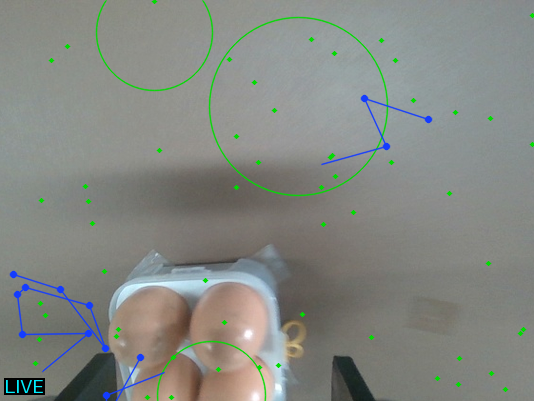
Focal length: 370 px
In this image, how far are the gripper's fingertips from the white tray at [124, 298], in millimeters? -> 83
